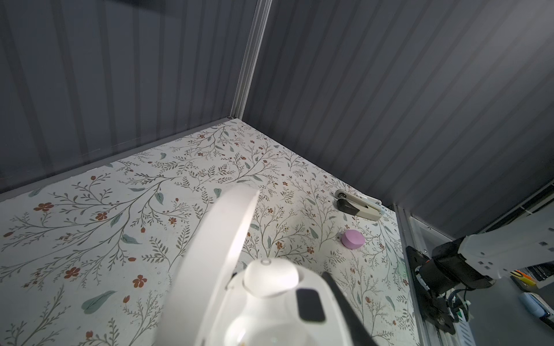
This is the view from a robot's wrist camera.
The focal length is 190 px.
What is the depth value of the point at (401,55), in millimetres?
577 millimetres
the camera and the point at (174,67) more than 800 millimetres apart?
no
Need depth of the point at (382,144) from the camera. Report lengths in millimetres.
690 millimetres
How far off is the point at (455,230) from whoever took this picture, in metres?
0.707 metres
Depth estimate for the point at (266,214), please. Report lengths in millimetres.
469 millimetres
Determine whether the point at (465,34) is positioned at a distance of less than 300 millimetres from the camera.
no
